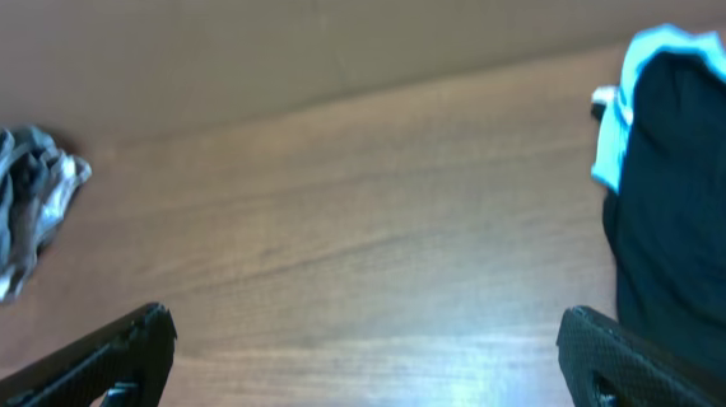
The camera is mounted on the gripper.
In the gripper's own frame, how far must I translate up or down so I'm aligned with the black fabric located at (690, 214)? 12.1 cm down.
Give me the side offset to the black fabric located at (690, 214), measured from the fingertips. 30.4 cm right.
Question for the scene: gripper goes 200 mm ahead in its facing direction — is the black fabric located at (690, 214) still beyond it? Yes.
